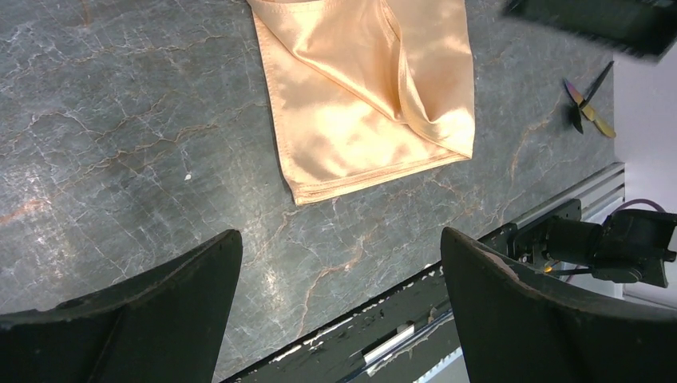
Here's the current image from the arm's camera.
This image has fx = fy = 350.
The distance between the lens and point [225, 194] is ten inches.
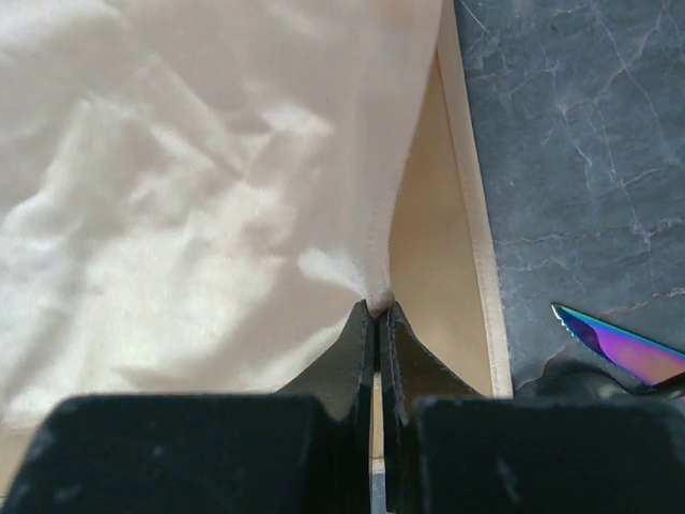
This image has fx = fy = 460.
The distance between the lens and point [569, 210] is seven inches.
